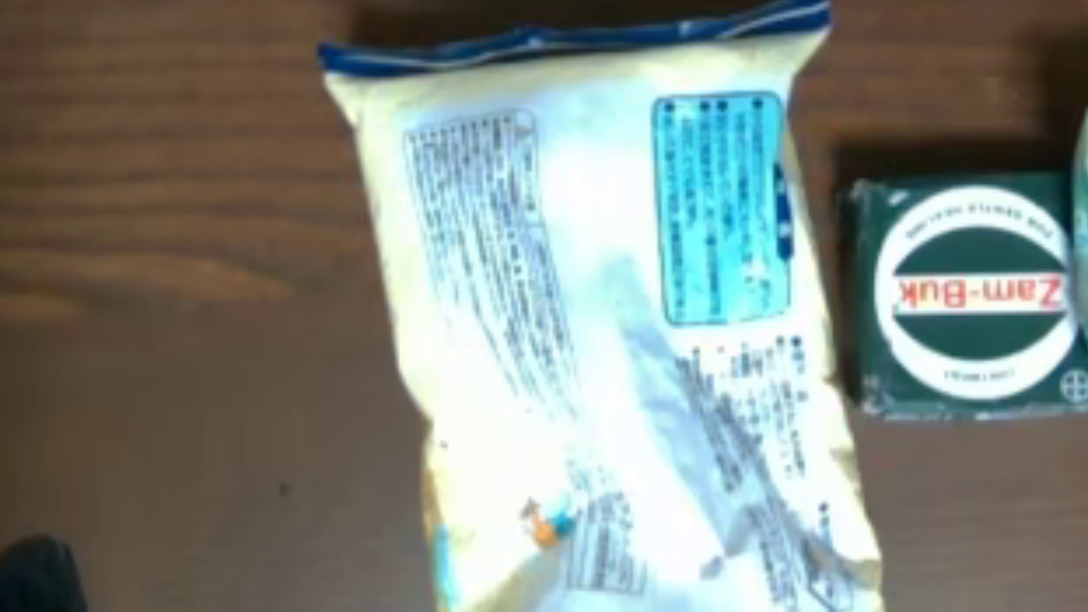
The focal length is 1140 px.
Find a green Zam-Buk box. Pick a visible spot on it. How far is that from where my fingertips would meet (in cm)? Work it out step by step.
Where the fingertips would meet: pixel (612, 607), depth ≈ 9.5 cm
Green Zam-Buk box: pixel (970, 337), depth ≈ 29.6 cm
Ahead = object depth − fingertip depth = 29.6 − 9.5 = 20.1 cm
Right of the fingertips ≈ 9.1 cm
Down from the fingertips ≈ 0.1 cm
Straight-line distance = √(ahead² + right² + down²) = √(20.1² + 9.1² + 0.1²) = 22.1 cm
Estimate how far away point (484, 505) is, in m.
0.292
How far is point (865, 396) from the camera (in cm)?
30.0
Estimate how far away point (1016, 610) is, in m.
0.314
